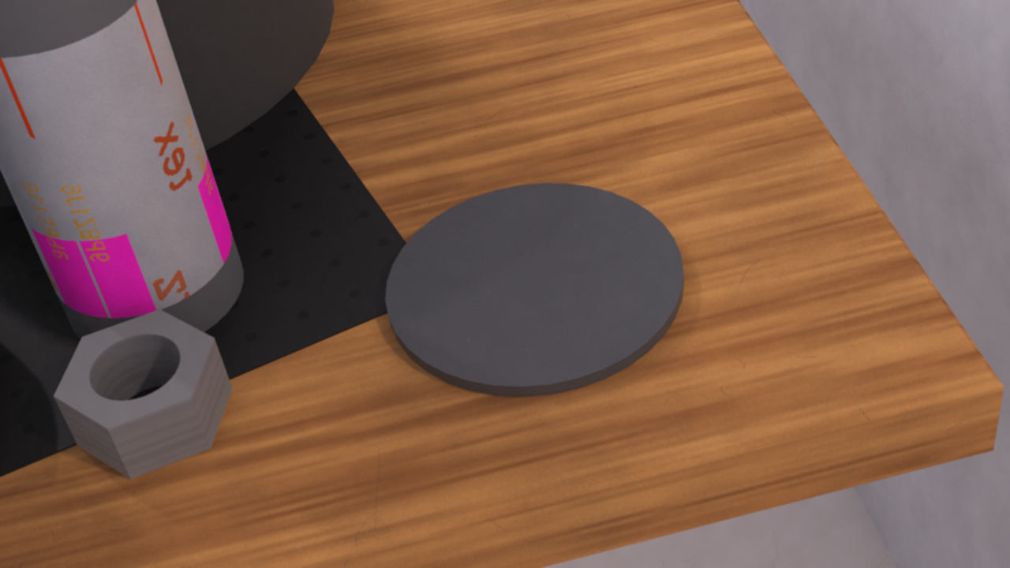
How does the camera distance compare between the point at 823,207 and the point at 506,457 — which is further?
the point at 823,207

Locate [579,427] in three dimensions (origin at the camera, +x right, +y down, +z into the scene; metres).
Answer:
(0.020, 0.038, 0.379)

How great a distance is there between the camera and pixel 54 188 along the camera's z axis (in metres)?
0.378

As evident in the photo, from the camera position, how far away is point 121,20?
0.358 metres

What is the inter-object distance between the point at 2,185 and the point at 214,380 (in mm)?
135

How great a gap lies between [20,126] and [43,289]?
94mm

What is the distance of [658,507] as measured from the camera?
375mm

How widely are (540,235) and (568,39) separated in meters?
0.113

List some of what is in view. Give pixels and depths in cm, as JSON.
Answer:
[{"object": "nut", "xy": [133, 371], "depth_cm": 40.2}]

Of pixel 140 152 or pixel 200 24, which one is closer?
pixel 140 152

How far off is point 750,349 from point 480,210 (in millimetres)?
99

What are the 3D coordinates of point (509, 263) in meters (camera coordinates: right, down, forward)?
(0.001, -0.006, 0.423)

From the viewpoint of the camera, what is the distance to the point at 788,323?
1.305 ft

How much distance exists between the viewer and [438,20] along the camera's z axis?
1.757ft

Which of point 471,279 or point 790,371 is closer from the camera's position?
point 790,371

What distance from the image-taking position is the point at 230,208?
46.5 centimetres

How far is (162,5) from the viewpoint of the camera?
451 millimetres

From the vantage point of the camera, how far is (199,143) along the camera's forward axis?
40.4 cm
